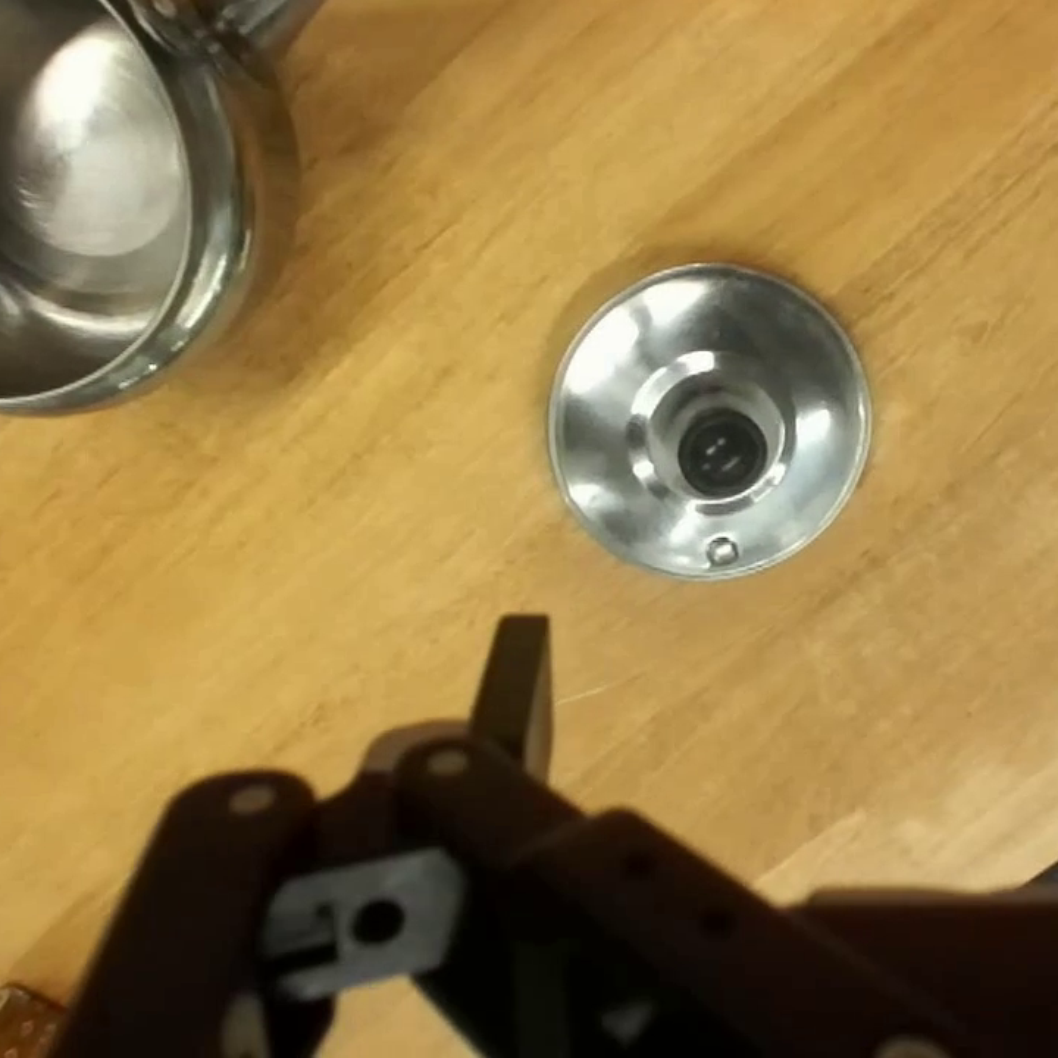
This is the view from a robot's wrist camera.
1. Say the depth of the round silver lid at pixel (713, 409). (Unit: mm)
302 mm
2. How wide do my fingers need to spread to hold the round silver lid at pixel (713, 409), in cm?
9.3 cm
